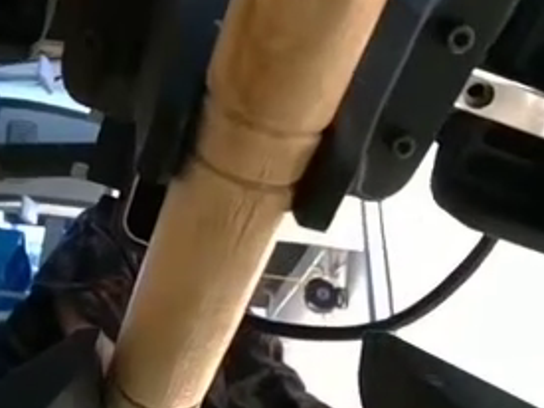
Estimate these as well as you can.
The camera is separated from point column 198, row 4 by 9.6 cm.
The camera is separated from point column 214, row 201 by 8.1 cm.
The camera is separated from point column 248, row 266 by 8.5 cm.
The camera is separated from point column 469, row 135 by 17.4 cm.
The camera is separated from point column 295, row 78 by 7.4 cm.
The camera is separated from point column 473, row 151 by 17.7 cm.
